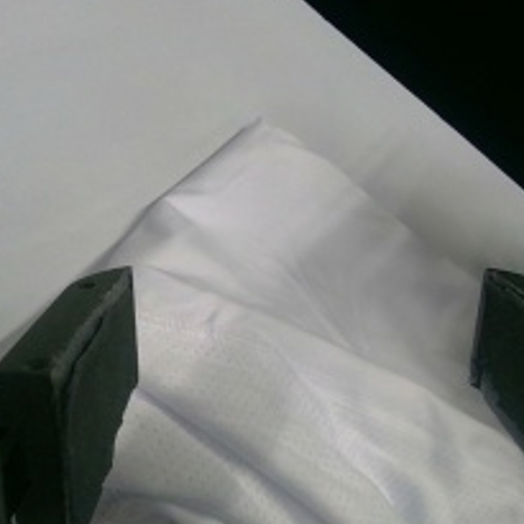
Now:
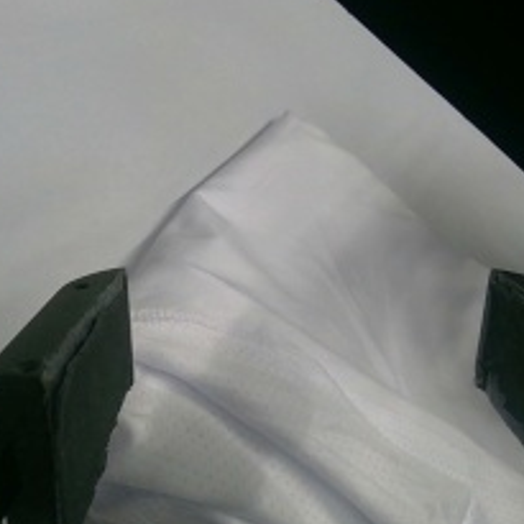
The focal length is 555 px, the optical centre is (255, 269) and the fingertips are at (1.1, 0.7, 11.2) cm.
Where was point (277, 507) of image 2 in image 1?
[248, 510]
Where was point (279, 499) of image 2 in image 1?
[250, 504]
